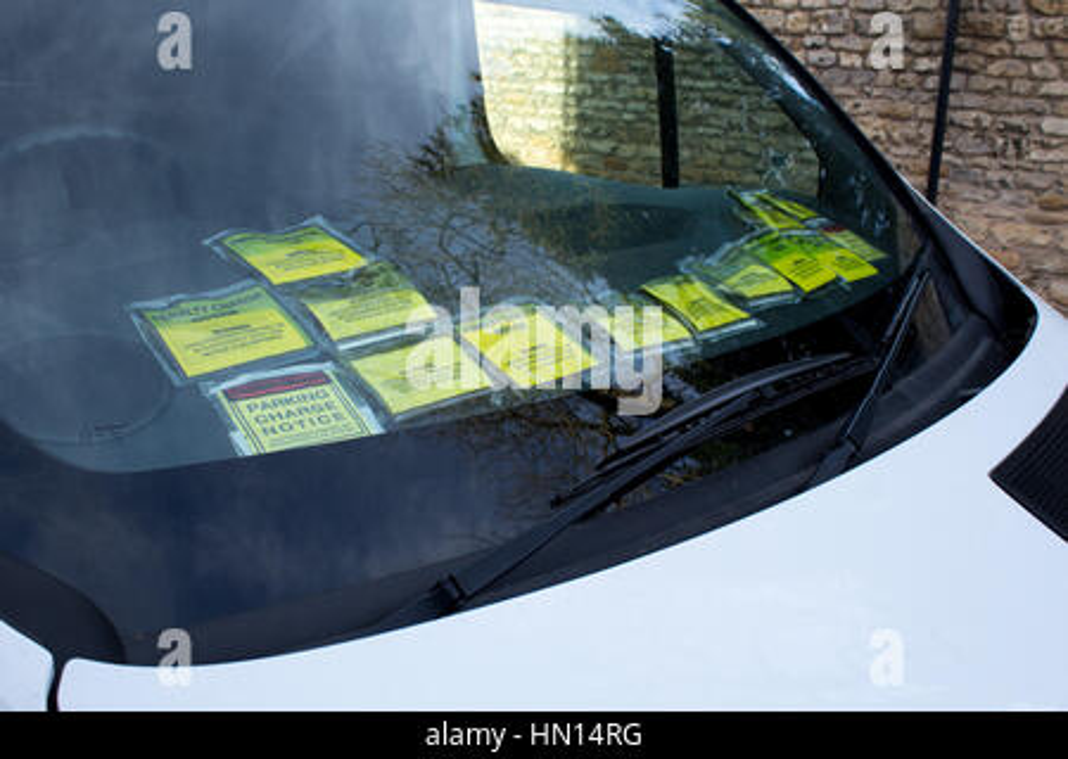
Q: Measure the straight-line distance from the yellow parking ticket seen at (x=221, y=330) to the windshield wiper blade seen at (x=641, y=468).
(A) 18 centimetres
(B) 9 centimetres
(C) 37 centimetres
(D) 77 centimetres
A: C
